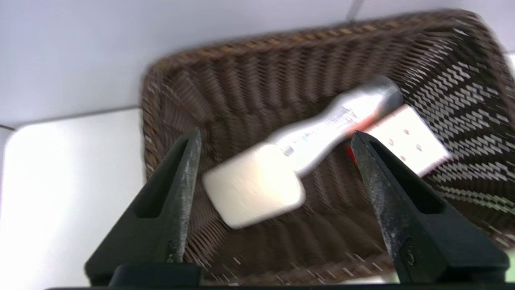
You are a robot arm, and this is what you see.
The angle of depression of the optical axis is 76°.
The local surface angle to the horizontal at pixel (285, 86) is 79°.
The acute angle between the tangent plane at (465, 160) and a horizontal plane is 75°.
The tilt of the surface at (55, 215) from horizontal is 0°.
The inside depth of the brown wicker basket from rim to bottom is 0.104 m.
